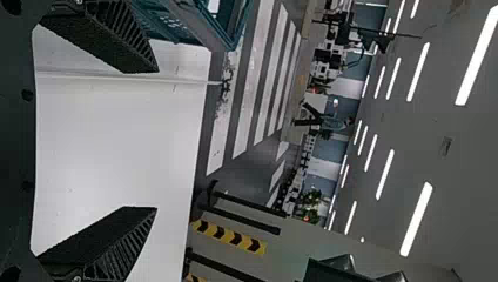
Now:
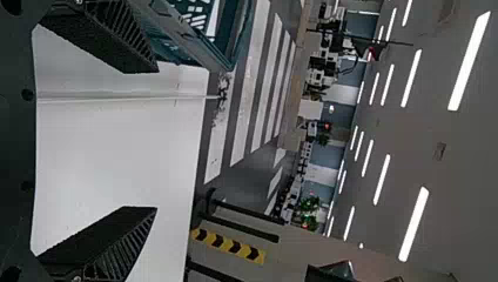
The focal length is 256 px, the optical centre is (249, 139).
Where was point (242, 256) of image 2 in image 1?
[243, 248]
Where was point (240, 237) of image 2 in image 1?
[241, 229]
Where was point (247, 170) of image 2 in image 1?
[249, 163]
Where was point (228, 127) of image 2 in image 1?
[231, 119]
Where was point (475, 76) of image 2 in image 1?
[485, 70]
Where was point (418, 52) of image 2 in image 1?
[426, 45]
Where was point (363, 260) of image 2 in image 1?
[364, 253]
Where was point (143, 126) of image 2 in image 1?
[140, 111]
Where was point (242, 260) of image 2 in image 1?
[243, 251]
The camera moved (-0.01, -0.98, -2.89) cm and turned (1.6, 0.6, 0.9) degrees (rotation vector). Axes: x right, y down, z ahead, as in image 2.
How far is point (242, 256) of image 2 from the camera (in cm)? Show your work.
Same point in image 1: (243, 248)
Lens distortion: small
With the camera's turn undone = (243, 248) rotated by (-1.6, -0.6, -0.9) degrees = (242, 257)
Parallax in y = 257 − 256 = 1 px, too small to triangulate
Depth ≈ 248.5 cm
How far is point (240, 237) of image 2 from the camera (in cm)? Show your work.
Same point in image 1: (241, 229)
Lens distortion: small
With the camera's turn undone = (241, 229) rotated by (-1.6, -0.6, -0.9) degrees = (240, 237)
Parallax in x = 240 − 240 = 0 px, too small to triangulate
Depth ≈ 266.0 cm
